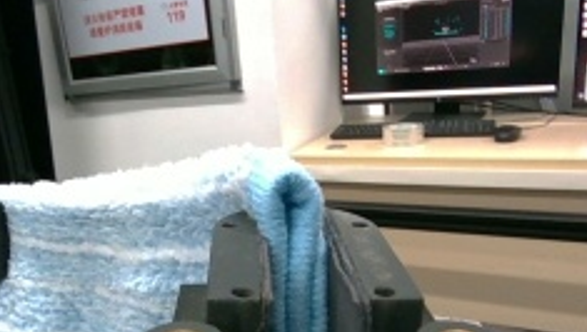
Checking: how far is the spot at pixel <573, 123> from my camera right now in m?
Answer:
Estimated at 1.5 metres.
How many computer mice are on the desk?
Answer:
One mouse
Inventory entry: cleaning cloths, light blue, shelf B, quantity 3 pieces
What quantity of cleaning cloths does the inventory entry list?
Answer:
The entry lists 3 pieces.
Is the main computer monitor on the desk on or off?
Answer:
The monitor is on.
So is the spot at pixel <223, 83> further from the camera than 2.6 metres, would you say? True or false?
Answer:
False.
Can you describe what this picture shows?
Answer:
A dark gripper holds a fluffy light blue and white cloth, with a desk, a monitor, a keyboard and a framed sign on the wall behind it.
